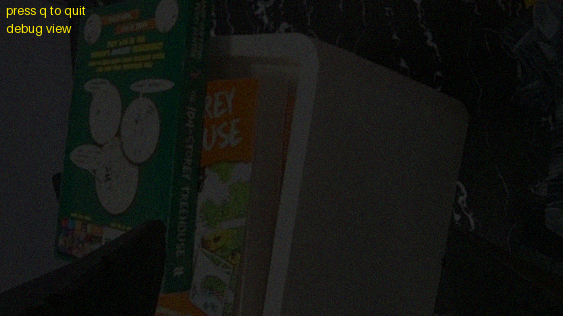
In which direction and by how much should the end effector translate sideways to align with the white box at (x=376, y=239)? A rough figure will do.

Right 6 centimeters.

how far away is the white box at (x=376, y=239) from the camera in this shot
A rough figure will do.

38 centimeters.

